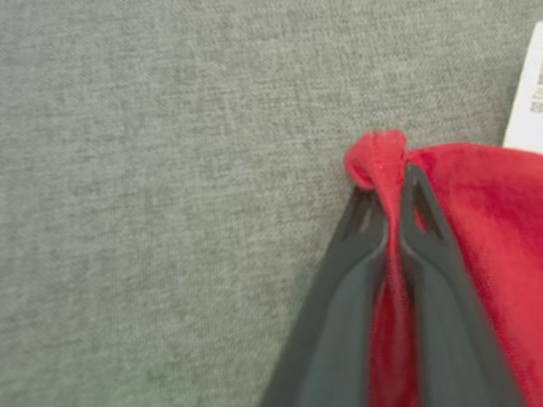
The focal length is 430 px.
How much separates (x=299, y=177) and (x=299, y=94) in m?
0.021

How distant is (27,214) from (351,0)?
91 mm

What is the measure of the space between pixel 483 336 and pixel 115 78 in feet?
0.323

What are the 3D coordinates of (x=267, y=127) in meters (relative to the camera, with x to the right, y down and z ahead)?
(-0.001, -0.018, 0.102)

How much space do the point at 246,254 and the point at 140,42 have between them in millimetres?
61

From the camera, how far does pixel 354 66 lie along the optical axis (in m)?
0.103

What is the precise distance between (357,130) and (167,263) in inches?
1.96

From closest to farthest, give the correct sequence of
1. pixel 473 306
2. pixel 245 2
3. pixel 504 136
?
pixel 473 306 < pixel 504 136 < pixel 245 2

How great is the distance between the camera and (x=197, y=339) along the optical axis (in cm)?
9.2

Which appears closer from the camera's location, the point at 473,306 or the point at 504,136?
the point at 473,306

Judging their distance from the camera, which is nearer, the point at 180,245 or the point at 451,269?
the point at 451,269

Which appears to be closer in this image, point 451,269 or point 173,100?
point 451,269

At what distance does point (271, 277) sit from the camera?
9.3 centimetres

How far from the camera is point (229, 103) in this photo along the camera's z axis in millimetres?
105

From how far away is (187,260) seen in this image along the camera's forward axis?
96 mm

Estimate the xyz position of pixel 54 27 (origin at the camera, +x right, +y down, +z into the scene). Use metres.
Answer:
(-0.054, -0.045, 0.118)

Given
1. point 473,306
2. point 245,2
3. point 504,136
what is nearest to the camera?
point 473,306

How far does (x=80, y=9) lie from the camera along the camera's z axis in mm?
119

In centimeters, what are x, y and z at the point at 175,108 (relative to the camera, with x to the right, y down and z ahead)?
(-2.2, -2.3, 10.6)

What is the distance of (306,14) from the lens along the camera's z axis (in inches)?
4.32

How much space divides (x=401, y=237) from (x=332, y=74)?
4.8 cm

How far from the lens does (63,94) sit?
11.1cm

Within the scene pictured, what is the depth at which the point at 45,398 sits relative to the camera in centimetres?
9.4
